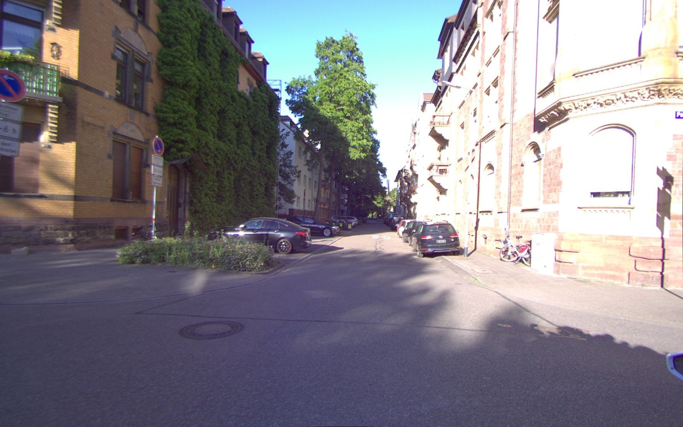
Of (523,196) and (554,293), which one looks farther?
(523,196)

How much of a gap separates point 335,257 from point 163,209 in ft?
30.6

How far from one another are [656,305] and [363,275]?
5.75m

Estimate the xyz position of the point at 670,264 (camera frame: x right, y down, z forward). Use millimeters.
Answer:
(7830, 1116, 8414)

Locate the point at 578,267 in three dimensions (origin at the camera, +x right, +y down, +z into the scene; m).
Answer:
(6.33, 1.34, 9.47)

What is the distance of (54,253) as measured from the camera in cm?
932

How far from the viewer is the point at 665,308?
6.36m

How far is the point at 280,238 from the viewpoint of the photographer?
14661 millimetres

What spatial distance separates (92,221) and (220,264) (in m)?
6.00

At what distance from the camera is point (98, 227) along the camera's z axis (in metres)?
12.1

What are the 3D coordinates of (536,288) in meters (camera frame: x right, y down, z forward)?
(4.36, 1.57, 7.95)

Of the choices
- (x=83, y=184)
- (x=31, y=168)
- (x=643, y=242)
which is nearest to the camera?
(x=643, y=242)

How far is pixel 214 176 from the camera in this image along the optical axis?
823 inches

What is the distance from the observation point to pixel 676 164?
846 cm

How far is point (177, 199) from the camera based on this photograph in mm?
17328

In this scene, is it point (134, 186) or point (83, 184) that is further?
point (134, 186)

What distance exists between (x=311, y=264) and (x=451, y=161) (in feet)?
56.8

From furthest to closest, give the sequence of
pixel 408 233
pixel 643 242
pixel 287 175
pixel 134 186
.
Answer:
1. pixel 287 175
2. pixel 408 233
3. pixel 134 186
4. pixel 643 242

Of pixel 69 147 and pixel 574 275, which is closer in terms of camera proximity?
pixel 574 275

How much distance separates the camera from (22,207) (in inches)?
406

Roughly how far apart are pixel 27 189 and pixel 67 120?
228 cm

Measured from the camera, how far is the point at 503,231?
12.4 m

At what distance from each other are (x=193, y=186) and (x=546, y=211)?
15687 mm
